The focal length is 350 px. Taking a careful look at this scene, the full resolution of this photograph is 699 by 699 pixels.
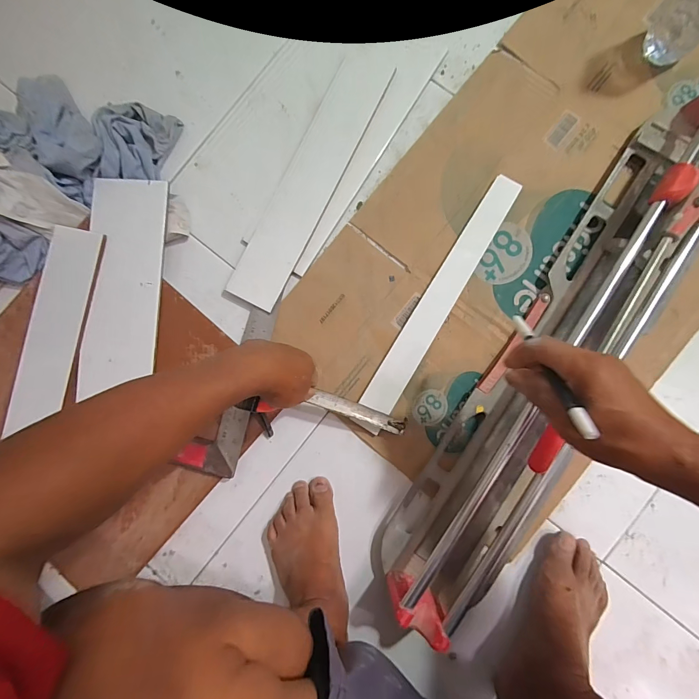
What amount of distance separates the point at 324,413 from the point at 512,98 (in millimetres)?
533

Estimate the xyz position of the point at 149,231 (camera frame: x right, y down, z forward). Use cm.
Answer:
(-28.1, -16.5, 49.9)

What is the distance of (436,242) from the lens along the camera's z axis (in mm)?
499

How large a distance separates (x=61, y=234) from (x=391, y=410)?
0.522 m

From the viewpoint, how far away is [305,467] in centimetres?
49.5

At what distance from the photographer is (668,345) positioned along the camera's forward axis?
1.571 ft

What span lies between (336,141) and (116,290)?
1.243 ft

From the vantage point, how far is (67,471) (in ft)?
0.662

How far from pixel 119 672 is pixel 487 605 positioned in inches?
18.85

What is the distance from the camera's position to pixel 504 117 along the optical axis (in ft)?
1.693

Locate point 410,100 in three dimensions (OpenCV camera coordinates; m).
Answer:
(0.089, -0.368, 0.522)

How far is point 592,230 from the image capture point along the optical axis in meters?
0.495

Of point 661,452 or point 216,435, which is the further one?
point 216,435

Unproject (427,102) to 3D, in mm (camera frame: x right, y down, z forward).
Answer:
(116, -366, 524)

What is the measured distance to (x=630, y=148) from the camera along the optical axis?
48.3 centimetres

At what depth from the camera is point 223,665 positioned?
191 mm

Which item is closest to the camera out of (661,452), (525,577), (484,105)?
(661,452)

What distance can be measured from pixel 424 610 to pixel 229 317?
0.445m

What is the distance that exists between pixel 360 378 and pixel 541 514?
0.295 m

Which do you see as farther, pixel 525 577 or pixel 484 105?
pixel 484 105

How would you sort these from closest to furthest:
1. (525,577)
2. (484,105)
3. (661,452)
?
(661,452) → (525,577) → (484,105)

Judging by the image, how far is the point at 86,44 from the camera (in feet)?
1.921

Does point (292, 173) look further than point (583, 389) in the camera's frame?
Yes
